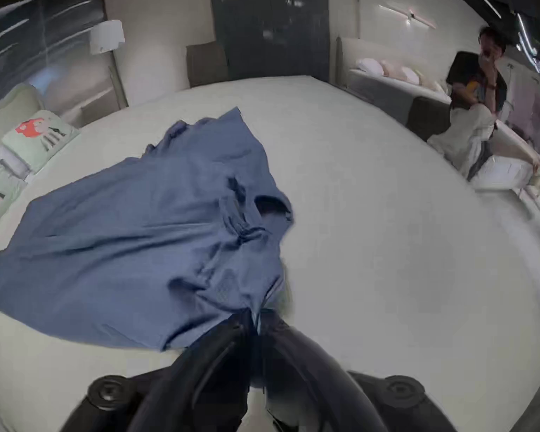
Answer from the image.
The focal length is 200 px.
Depth of the point at (344, 360) from the viewer?
[A] 3.0 in
[B] 4.3 in
-> B
Distance from the point at (237, 222) to the point at (342, 275)?
[A] 15.5 in
[B] 4.4 in
[C] 8.3 in
[D] 29.2 in
-> B
In this picture, how far from the camera is the point at (115, 210)?
[A] 2.9 in
[B] 5.0 in
[C] 8.7 in
-> C
Farther one, the point at (292, 189) or the point at (191, 257)?
[A] the point at (292, 189)
[B] the point at (191, 257)
-> A
Tell me how far into the scene the point at (111, 90) sits, measured from the camera.
[A] 126.4 in
[B] 61.9 in
-> B
Need depth of the point at (342, 275) from the camera.
[A] 6.3 in
[B] 3.0 in
-> A
